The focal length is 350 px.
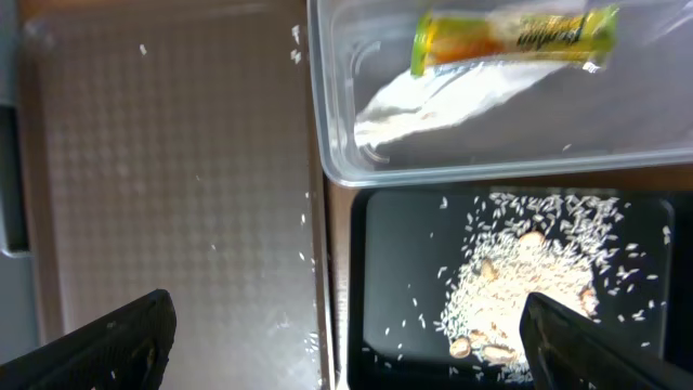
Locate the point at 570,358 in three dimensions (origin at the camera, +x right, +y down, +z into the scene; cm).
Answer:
(4.7, 3.4, 7.3)

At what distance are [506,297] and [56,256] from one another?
0.44 m

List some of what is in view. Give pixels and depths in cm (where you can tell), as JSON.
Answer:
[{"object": "clear tub", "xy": [337, 130]}, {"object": "wrapper", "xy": [509, 38], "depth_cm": 25.3}, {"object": "paper strip", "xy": [433, 103], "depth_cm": 28.2}, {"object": "black tray", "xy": [401, 272], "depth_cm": 31.4}]

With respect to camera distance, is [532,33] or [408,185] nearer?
[532,33]

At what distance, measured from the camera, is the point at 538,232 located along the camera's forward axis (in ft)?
0.96

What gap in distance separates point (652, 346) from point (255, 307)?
344mm

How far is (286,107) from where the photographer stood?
31.8cm

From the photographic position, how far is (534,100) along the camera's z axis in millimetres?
289

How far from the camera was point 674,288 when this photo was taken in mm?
283

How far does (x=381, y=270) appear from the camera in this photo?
0.32m

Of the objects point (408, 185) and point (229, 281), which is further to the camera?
point (229, 281)

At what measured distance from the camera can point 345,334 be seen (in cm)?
32.4

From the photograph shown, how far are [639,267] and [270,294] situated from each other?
317 mm

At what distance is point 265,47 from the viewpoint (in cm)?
31.7

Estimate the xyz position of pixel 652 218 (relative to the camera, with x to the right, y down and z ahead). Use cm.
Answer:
(25.1, 2.0, 28.2)

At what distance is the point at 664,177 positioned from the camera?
0.28 m

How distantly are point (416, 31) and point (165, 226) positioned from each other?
287mm

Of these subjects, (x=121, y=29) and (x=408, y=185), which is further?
(x=121, y=29)
